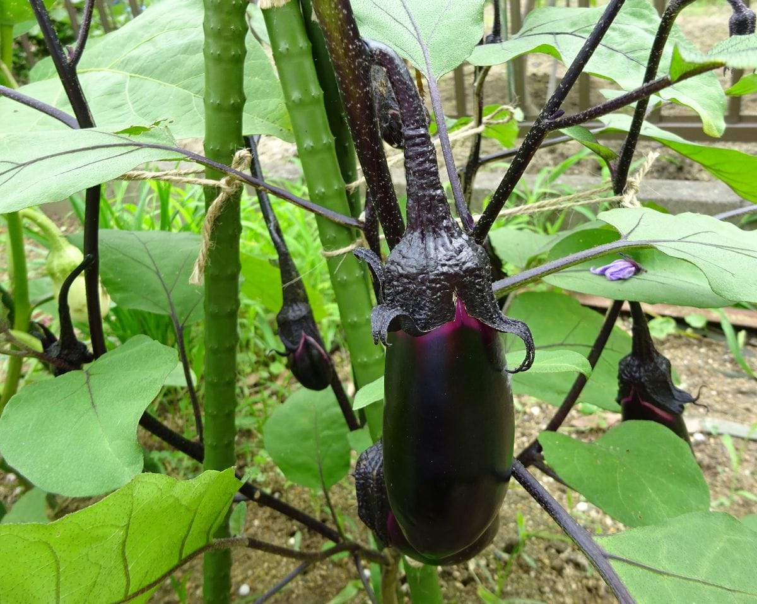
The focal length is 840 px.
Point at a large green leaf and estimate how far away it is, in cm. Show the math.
Location: (639, 285)
Edge pixels: (549, 255), (730, 300)
Apparent span = √((730 − 549)² + (300 − 255)²) = 187 px
Physical span ≈ 10.3 cm
Distance from the camera = focal length × physical span ÷ apparent span = 840 × 10.3 ÷ 187 = 46.3 cm
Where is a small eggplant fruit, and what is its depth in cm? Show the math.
Location: (438, 372)
Edge pixels: (389, 50), (446, 561)
Apparent span = √((446 − 389)² + (561 − 50)²) = 514 px
Physical span ≈ 20.8 cm
Distance from the camera = focal length × physical span ÷ apparent span = 840 × 20.8 ÷ 514 = 34.0 cm
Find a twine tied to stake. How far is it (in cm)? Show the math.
Location: (215, 209)
Edge pixels: (190, 282), (243, 149)
Apparent span = √((243 − 190)² + (282 − 149)²) = 143 px
Physical span ≈ 7.4 cm
Distance from the camera = focal length × physical span ÷ apparent span = 840 × 7.4 ÷ 143 = 43.5 cm
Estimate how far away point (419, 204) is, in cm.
32.4
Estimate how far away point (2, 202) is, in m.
0.337
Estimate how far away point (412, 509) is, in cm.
37.0
